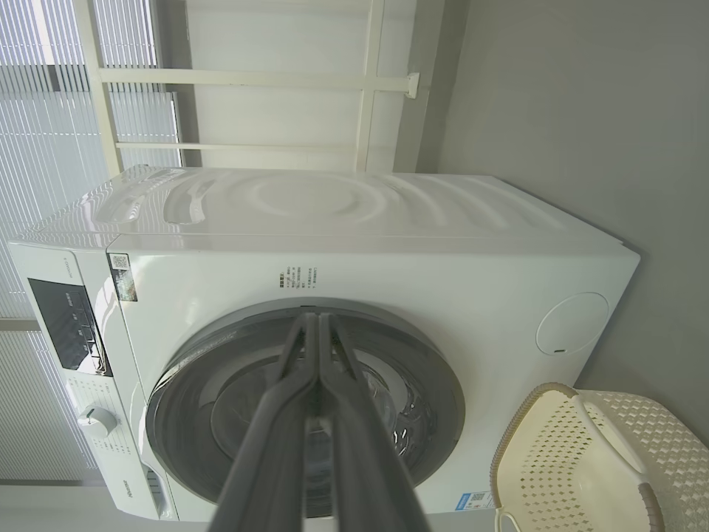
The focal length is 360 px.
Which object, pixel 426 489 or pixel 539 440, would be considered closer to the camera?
pixel 539 440

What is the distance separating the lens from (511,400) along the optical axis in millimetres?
592

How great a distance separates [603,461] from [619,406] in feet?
0.611

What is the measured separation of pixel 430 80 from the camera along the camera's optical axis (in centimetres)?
99.5

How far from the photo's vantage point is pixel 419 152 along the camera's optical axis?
106.8cm

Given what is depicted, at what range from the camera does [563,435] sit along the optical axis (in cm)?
57.2

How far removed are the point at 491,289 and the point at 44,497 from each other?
2488 millimetres

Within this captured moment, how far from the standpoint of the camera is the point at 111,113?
98.0 cm

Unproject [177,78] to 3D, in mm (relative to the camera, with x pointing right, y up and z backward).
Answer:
(-506, 539, -960)

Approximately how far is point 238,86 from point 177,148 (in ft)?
0.913

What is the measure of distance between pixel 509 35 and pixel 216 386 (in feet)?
2.876

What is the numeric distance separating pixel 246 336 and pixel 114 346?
194 millimetres

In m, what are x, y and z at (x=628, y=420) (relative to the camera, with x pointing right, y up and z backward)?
(0.305, -0.172, -0.431)

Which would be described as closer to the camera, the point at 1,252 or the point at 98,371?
the point at 98,371

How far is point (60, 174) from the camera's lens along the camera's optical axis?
1083 mm

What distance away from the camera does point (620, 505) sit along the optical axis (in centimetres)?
54.4

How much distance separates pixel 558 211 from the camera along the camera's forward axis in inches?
24.70

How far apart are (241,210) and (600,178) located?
53.8cm

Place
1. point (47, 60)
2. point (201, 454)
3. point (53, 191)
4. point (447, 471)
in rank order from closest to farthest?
point (201, 454) < point (447, 471) < point (47, 60) < point (53, 191)

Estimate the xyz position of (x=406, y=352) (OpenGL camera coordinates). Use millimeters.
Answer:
(63, -107, -459)

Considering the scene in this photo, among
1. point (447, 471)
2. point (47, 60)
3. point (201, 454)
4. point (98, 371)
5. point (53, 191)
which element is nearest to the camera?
point (98, 371)

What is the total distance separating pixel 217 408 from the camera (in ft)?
1.676
